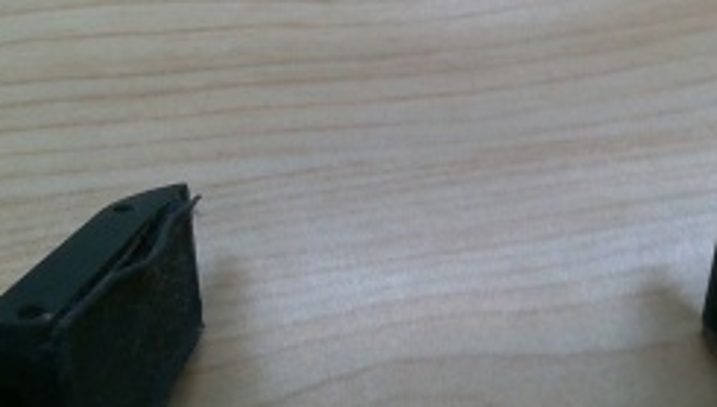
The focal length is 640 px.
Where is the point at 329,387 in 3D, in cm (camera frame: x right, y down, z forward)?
(-0.5, 2.9, 10.1)

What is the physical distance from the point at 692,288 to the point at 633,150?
1.09 inches

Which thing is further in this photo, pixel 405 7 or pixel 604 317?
pixel 405 7

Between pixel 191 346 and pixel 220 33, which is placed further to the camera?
pixel 220 33

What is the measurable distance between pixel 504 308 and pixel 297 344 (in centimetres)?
3.5

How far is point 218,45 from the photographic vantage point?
0.130m

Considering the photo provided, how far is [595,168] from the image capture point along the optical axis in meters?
0.115

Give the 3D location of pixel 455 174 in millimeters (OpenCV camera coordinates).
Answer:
(18, -5, 114)

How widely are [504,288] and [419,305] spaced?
0.015 metres

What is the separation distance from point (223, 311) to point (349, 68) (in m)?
0.052

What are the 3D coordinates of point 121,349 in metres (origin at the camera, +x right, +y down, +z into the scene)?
(-0.026, 0.016, 0.072)

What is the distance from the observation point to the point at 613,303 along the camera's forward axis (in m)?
0.104

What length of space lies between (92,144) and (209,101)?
0.075 feet

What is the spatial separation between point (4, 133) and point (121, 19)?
3.2 cm

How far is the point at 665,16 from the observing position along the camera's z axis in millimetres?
129

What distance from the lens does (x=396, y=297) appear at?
10.7cm

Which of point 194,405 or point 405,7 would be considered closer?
point 194,405

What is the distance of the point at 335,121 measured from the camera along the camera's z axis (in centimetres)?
12.0

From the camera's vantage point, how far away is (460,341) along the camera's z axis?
0.103 meters

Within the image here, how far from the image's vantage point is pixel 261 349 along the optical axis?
104mm

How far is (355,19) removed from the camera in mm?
131
